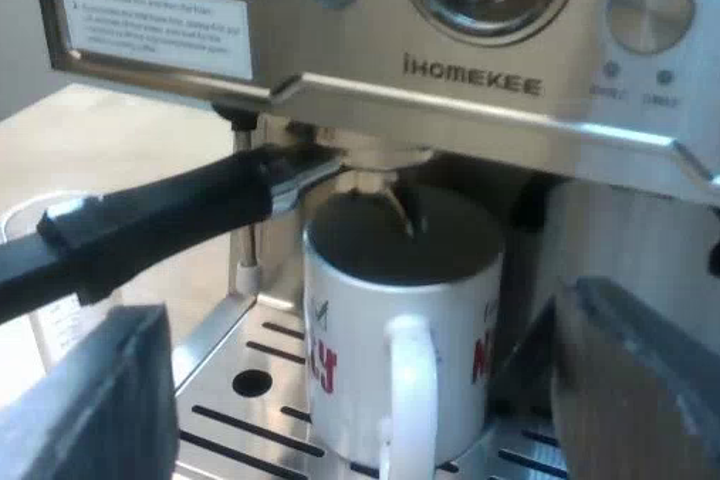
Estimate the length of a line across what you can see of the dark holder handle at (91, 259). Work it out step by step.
Real size ≈ 3.1 cm
Endpoints: (72, 202), (104, 296)
Size in pixels = √((104 − 72)² + (296 − 202)²) = 99 px
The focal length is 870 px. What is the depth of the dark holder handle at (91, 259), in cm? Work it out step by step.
Depth = focal length × real size ÷ size in pixels = 870 × 3.1 ÷ 99 = 27.2 cm
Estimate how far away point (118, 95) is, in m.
0.81
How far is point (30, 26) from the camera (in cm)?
140.7
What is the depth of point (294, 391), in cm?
40.0
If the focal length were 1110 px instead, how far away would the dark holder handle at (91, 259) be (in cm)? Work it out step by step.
Depth = focal length × real size ÷ size in pixels = 1110 × 3.1 ÷ 99 = 34.8 cm
